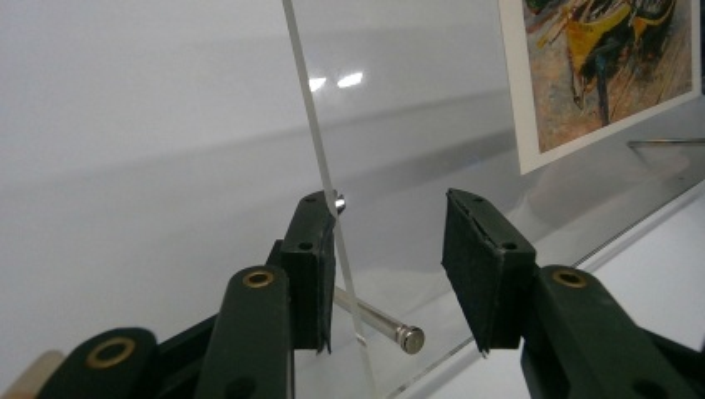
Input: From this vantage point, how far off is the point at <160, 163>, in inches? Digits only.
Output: 7.2
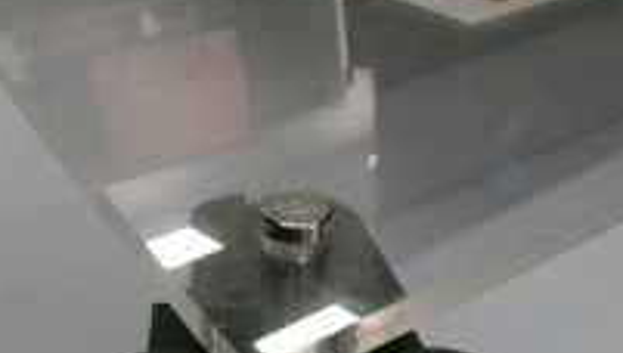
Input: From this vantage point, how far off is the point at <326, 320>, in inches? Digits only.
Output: 3.1
